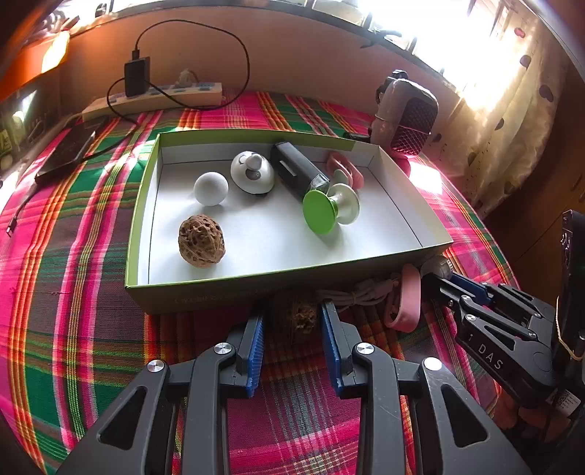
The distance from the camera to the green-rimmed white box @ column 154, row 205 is fourteen centimetres.
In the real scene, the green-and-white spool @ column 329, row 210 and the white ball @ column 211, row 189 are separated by eight centimetres, point to point.
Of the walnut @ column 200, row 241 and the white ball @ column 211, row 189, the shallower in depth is the walnut.
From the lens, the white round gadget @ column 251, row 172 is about seventeen centimetres away.
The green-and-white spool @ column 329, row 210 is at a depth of fifteen centimetres.
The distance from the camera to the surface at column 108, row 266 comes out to eleven centimetres.
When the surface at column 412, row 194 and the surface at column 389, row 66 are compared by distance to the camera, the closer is the surface at column 412, row 194.
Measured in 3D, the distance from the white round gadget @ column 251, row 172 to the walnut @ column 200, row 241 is eight centimetres.
